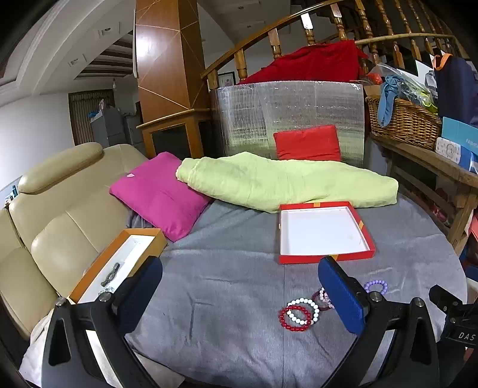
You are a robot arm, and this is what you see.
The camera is 12.3 inches above the bed.
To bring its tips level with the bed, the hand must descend 8.7 inches.
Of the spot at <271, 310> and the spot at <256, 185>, the spot at <256, 185> is higher.
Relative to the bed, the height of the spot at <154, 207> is 3.3 inches.
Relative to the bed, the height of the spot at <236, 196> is 2.2 inches.
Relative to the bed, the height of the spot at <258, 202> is 1.2 inches.
